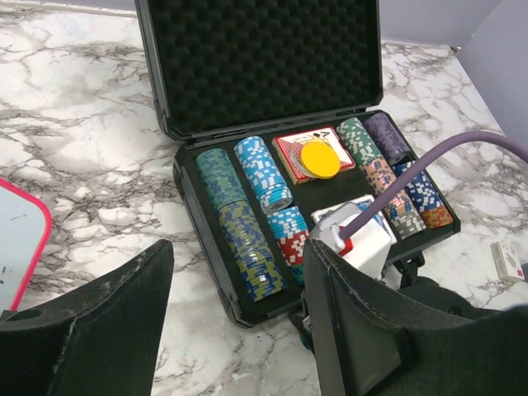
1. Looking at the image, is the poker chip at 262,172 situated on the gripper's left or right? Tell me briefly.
Hmm, right.
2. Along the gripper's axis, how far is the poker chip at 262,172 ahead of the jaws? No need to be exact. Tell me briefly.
20 centimetres forward.
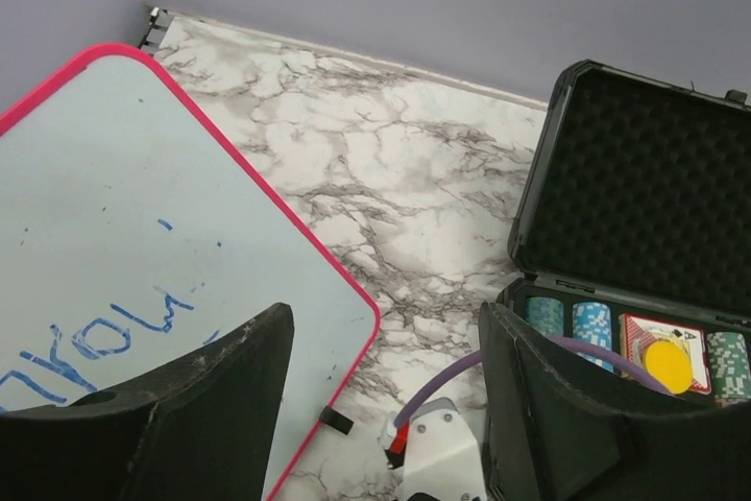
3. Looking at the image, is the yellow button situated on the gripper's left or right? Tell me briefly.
Hmm, right.
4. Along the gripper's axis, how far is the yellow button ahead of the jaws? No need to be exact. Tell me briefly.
12 centimetres forward.
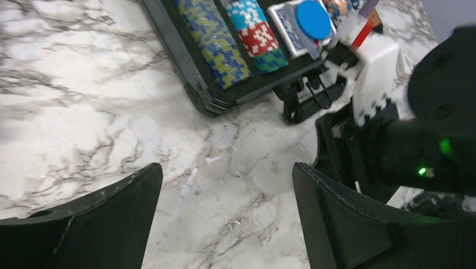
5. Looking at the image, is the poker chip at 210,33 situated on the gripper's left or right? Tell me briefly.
Hmm, left.
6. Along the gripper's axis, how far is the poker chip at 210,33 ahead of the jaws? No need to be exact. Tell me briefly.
14 centimetres forward.
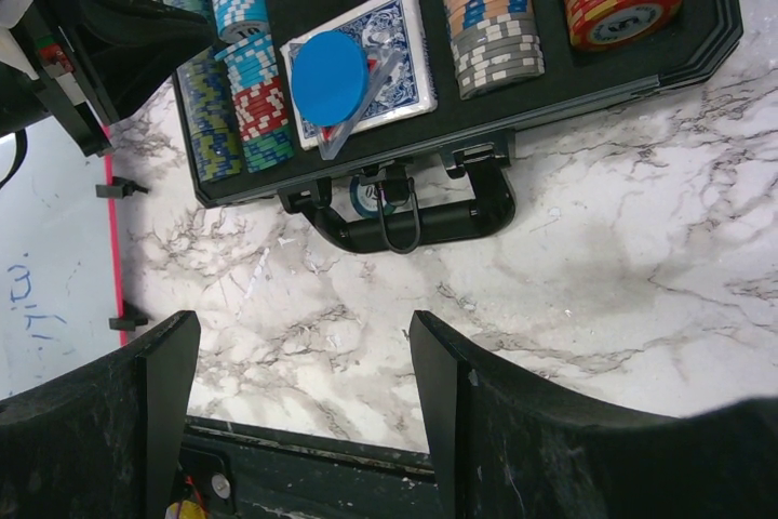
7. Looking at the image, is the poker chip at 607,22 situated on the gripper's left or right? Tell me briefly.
Hmm, right.
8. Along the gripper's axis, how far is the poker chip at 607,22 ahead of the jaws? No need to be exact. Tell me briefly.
12 centimetres forward.
